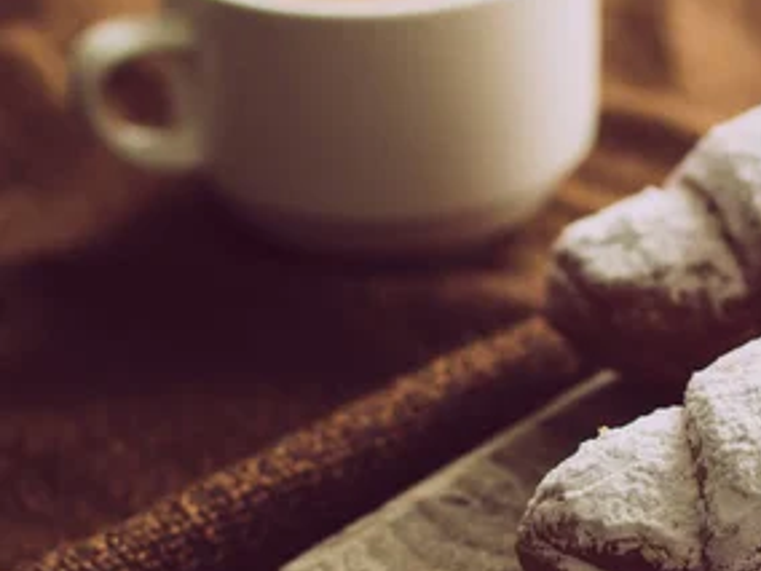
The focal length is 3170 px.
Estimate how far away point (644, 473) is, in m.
0.453
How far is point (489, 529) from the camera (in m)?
0.494
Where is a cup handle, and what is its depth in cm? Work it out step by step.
Location: (129, 132)
Edges: (111, 20), (170, 172)
Apparent size = √((170 − 111)² + (172 − 20)²) = 163 px
Real size ≈ 3.1 cm
Depth = focal length × real size / apparent size = 3170 × 3.1 / 163 = 60.3 cm
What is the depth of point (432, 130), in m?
0.575
